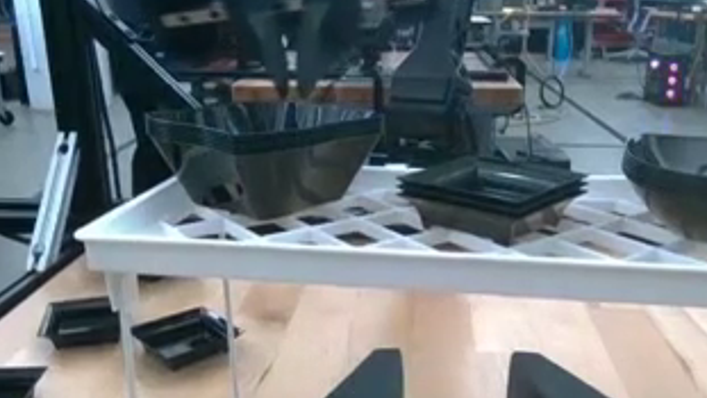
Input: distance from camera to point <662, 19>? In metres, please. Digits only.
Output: 3.948
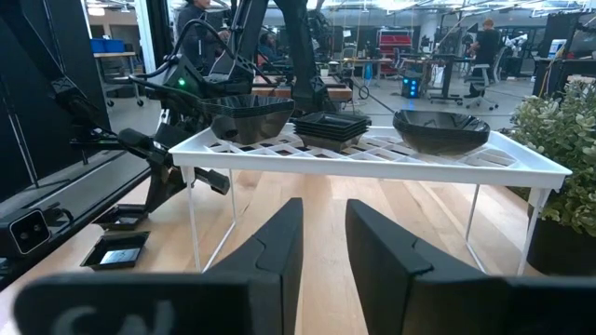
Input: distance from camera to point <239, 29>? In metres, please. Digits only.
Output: 0.516
